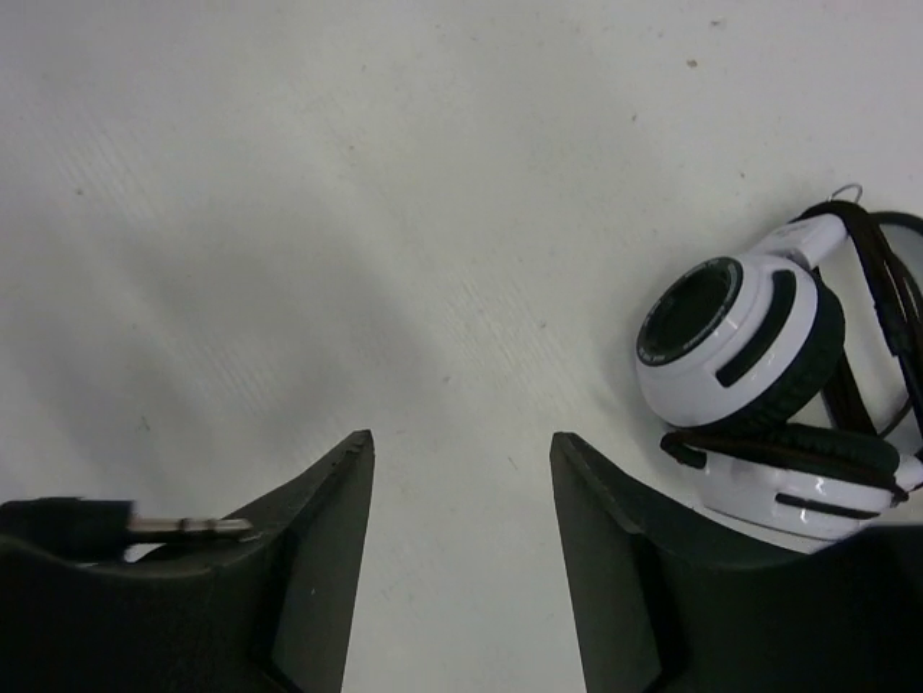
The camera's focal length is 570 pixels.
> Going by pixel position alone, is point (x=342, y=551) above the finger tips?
no
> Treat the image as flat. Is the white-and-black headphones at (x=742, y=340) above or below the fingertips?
above
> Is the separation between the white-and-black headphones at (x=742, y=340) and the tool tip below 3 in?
no
